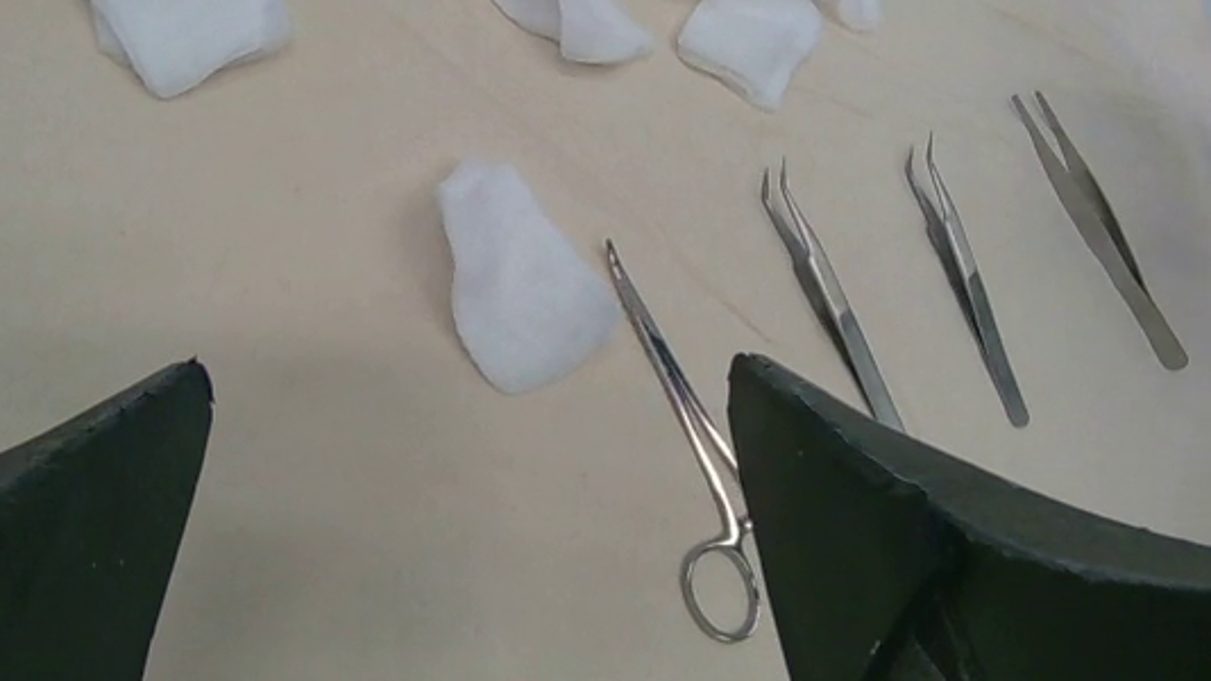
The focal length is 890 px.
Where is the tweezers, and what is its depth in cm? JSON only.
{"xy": [944, 223], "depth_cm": 35.7}
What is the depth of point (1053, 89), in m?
0.42
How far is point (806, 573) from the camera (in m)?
0.11
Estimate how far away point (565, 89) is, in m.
0.32
